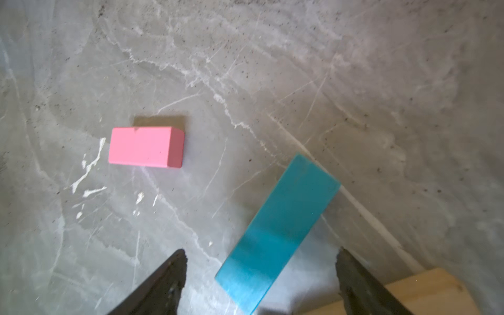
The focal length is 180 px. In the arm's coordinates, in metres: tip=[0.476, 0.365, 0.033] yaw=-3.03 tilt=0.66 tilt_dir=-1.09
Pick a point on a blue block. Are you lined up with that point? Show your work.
Blue block: at (278, 232)
Going straight down, the gripper lands at: (261, 256)
Offset right in the picture ≈ 0.011 m
Offset up in the picture ≈ 0.013 m
Picture right, in the arm's axes = (cos(yaw), sin(yaw)) = (cos(-3.03), sin(-3.03)) = (-0.994, -0.111)
Picture up, in the arm's axes = (-sin(yaw), cos(yaw)) = (0.111, -0.994)
Move = offset right × picture right + offset up × picture up = 0.011 × (-0.994, -0.111) + 0.013 × (0.111, -0.994) = (-0.009, -0.014) m
Goal = tip + move = (0.476, 0.365) + (-0.009, -0.014) = (0.467, 0.351) m
Distance to move = √((-0.009)² + (-0.014)²) = 0.017 m
Lined up (within 0.02 m)? 0.017 < 0.02, so yes
